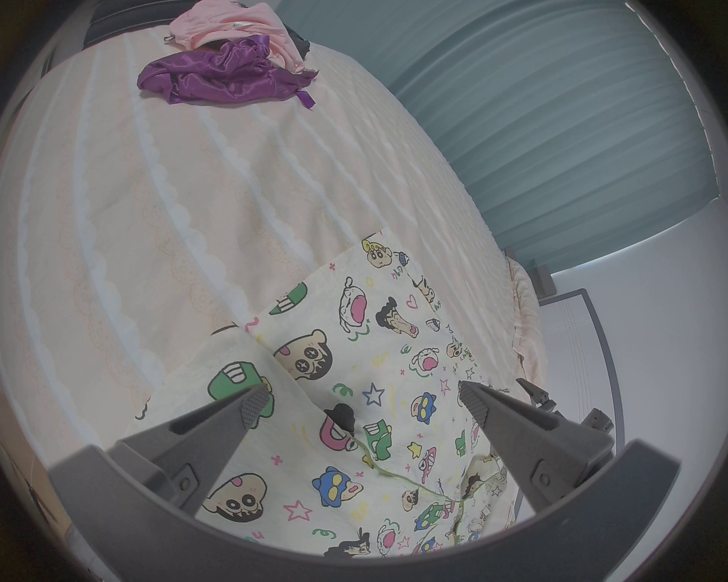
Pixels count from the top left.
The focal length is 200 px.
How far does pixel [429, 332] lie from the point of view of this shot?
That's 27 centimetres.
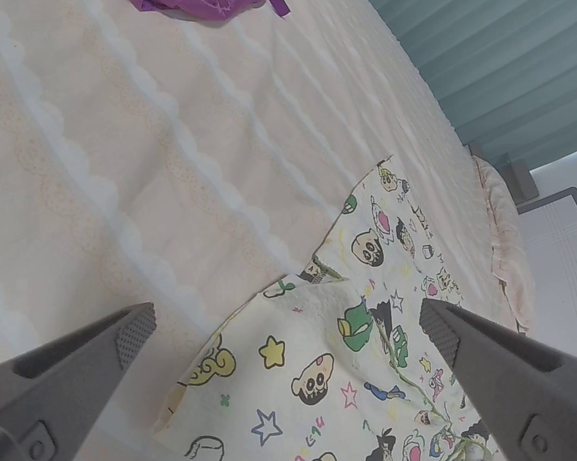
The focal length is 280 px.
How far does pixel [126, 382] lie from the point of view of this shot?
That's 13 centimetres.
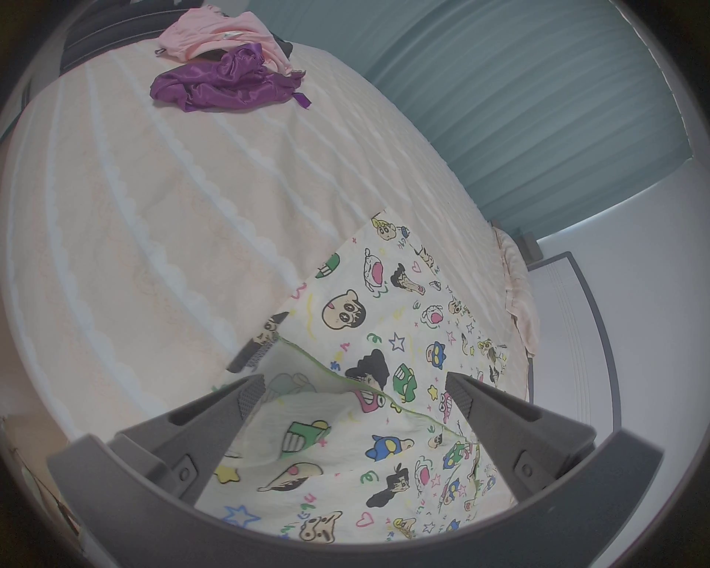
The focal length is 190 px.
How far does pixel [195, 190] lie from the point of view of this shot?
That's 14 centimetres.
